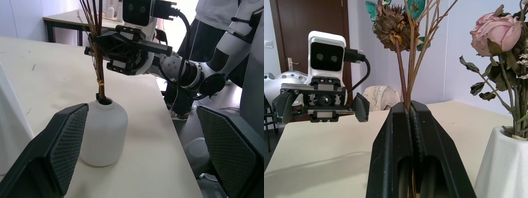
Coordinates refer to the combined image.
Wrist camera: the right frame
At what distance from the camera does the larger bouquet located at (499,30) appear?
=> Somewhere near 0.147 m.
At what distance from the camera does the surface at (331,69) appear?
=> Somewhere near 0.220 m.
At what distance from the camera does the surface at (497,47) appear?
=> Somewhere near 0.155 m.
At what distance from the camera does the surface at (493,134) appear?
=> Somewhere near 0.170 m.
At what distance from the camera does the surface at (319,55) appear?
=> Somewhere near 0.204 m.
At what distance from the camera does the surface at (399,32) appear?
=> Somewhere near 0.104 m.
